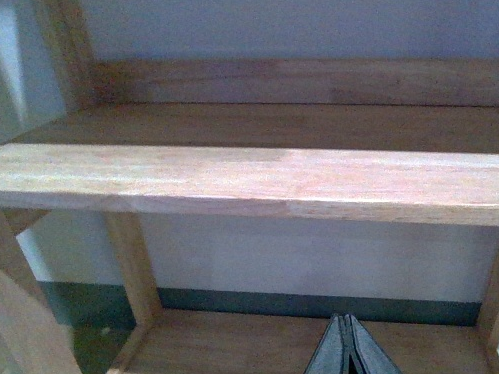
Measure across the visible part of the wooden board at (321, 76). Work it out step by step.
Physical size: about 5.3 cm
Endpoints: (321, 59), (321, 103)
Size in pixels = 103 - 59 = 44 px
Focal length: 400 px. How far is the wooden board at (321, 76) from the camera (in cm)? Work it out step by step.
Depth = focal length * physical size / size in pixels = 400 * 5.3 / 44 = 48.2 cm
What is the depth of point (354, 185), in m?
0.307
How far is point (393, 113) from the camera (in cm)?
47.9
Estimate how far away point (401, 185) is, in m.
0.306
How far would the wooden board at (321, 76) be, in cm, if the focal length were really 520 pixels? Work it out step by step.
Depth = focal length * physical size / size in pixels = 520 * 5.3 / 44 = 62.6 cm
